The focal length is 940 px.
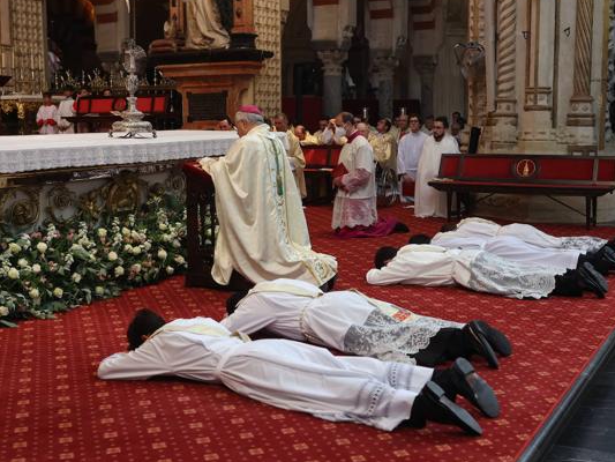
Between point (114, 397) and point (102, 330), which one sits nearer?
point (114, 397)

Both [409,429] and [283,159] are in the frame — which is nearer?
[409,429]

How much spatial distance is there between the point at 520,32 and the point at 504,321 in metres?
6.52

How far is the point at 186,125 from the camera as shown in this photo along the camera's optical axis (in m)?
15.9

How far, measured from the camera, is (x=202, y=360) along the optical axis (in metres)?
4.60

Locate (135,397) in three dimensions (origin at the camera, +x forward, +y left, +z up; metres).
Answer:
(4.51, 0.83, -0.80)

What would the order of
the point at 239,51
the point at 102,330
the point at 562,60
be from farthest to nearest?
the point at 239,51
the point at 562,60
the point at 102,330

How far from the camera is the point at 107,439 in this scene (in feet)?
13.0

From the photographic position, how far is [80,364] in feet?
16.8

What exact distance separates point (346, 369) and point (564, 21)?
8.42 m

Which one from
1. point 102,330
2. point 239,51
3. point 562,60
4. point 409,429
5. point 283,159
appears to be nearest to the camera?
point 409,429

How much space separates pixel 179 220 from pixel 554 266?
315 centimetres

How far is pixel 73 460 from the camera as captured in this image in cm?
372

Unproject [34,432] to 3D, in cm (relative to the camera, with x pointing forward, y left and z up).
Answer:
(405, 118, -87)

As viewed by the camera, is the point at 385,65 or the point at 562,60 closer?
the point at 562,60

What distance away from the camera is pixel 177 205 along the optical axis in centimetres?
815

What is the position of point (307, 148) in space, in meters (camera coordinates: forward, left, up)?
(14.18, 0.00, 1.25)

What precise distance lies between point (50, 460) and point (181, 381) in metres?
1.08

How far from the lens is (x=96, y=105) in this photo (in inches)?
662

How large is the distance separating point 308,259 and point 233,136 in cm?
255

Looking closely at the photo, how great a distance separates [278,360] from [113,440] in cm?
83

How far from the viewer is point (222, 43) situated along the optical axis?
15932mm

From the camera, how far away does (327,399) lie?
417cm
